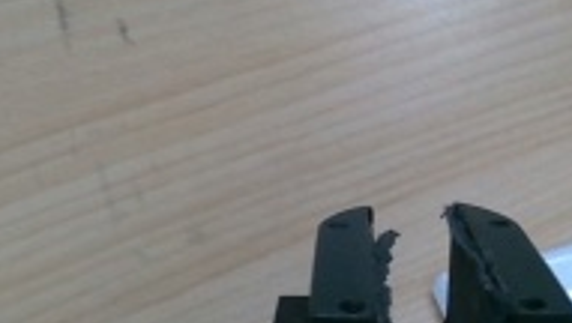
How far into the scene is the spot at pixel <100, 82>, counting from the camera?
The spot at pixel <100, 82> sits about 240 mm away.
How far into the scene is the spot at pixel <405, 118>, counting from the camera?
The spot at pixel <405, 118> sits about 219 mm away.
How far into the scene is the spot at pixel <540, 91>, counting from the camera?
The spot at pixel <540, 91> sits about 224 mm away.
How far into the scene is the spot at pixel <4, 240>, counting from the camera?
The spot at pixel <4, 240> sits about 199 mm away.
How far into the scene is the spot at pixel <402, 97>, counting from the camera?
The spot at pixel <402, 97> sits about 226 mm away.
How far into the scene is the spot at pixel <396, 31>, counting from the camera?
The spot at pixel <396, 31> sits about 249 mm away.
